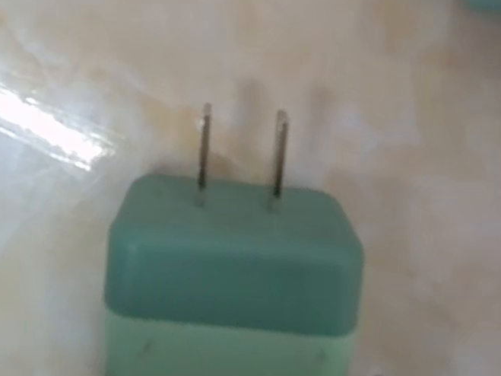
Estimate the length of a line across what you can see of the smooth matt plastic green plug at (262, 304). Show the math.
True size ≈ 4.0 cm
Endpoints: (104, 291), (358, 312)
Size in the image = √((358 - 104)² + (312 - 291)²) = 255 px
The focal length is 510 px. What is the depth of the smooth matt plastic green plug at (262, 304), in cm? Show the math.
Distance from the camera = focal length · true size / size in the image = 510 · 4.0 / 255 = 8.0 cm
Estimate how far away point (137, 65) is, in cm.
9.9
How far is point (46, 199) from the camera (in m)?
0.10
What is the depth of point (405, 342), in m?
0.11
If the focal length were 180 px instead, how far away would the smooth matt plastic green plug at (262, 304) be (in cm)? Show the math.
Distance from the camera = focal length · true size / size in the image = 180 · 4.0 / 255 = 2.8 cm
